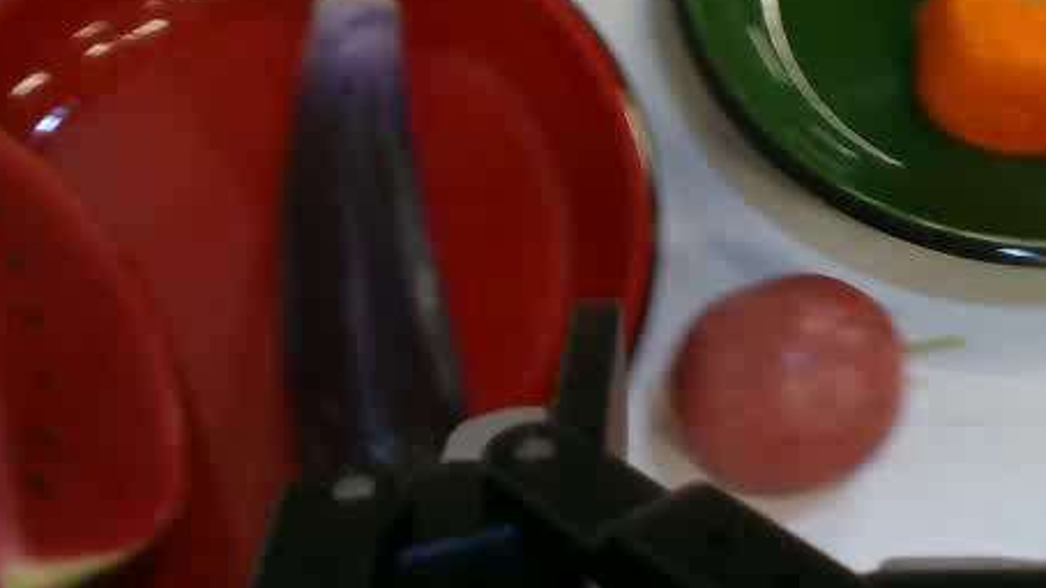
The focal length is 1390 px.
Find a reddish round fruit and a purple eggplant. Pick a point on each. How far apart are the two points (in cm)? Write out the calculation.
Reddish round fruit: at (786, 381), depth ≈ 37.0 cm
Purple eggplant: at (376, 388), depth ≈ 37.7 cm
Gap in the image plane ≈ 11.0 cm
Depth gap = 37.7 - 37.0 = 0.7 cm
Total distance = √(gap in the image plane² + depth gap²) = √(11.0² + 0.7²) = 11.0 cm
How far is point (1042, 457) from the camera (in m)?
0.401
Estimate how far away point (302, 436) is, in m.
0.389
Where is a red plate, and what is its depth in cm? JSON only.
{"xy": [134, 54], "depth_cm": 46.5}
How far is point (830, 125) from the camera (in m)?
0.449
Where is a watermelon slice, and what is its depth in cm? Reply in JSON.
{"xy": [58, 388], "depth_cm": 36.0}
